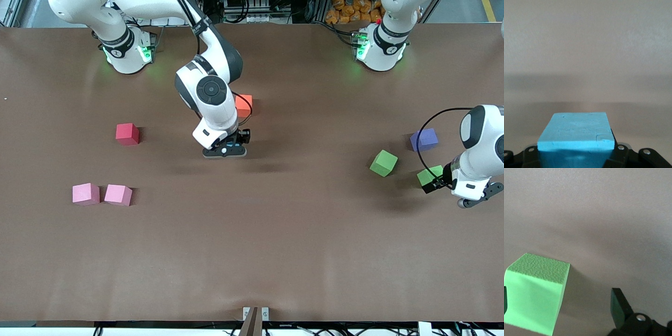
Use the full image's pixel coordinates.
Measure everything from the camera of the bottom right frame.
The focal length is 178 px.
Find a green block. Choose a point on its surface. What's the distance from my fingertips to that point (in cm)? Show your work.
Where the fingertips would meet: at (559, 296), depth ≈ 16.4 cm
Green block: at (534, 294), depth ≈ 16.7 cm
Ahead = object depth − fingertip depth = 16.7 − 16.4 = 0.3 cm
Right of the fingertips ≈ -2.3 cm
Down from the fingertips ≈ -0.1 cm
Total distance = √(ahead² + right² + down²) = √(0.3² + (-2.3)² + (-0.1)²) = 2.3 cm
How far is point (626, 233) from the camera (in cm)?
21.0
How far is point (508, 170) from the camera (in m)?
0.213
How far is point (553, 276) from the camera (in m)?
0.178
